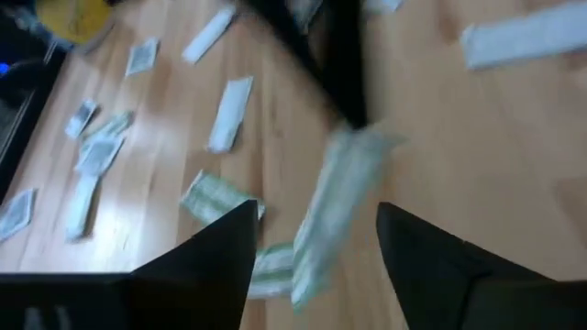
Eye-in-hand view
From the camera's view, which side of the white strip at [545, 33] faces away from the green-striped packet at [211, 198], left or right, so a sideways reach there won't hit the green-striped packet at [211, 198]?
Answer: Right
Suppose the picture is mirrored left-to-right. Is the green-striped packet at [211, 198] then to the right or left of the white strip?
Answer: Right
